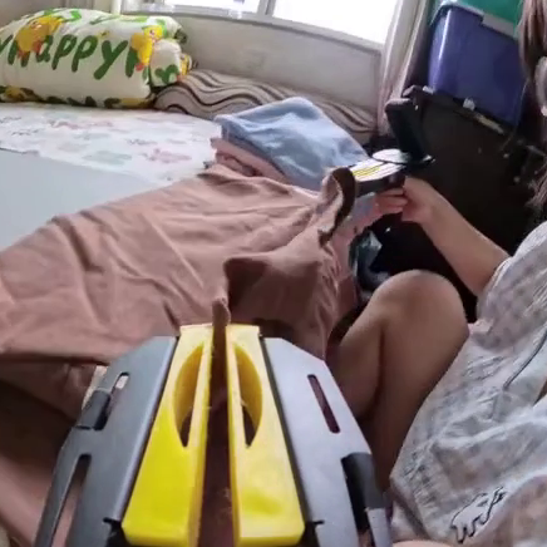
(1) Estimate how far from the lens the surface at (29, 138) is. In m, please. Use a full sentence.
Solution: The distance from the camera to the surface at (29, 138) is 0.791m.
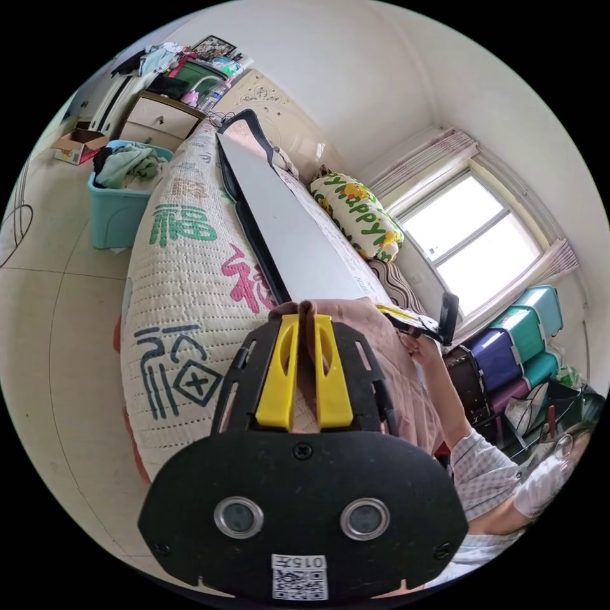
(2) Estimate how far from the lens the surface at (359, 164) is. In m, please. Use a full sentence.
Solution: The distance from the camera to the surface at (359, 164) is 1.947m.
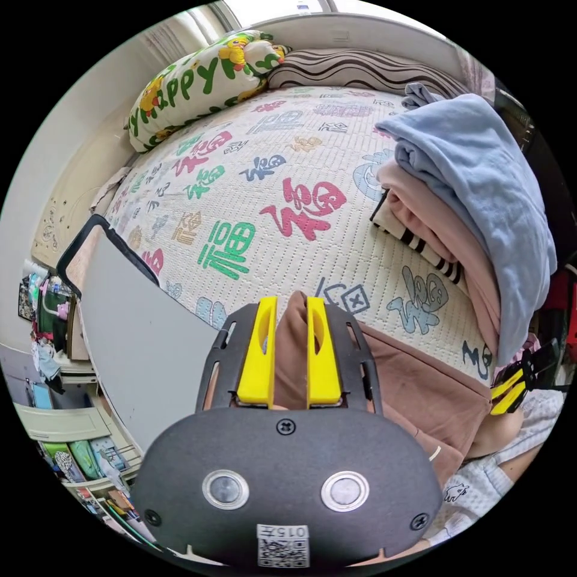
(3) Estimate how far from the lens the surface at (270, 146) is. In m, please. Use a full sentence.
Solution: The distance from the camera to the surface at (270, 146) is 0.298m.
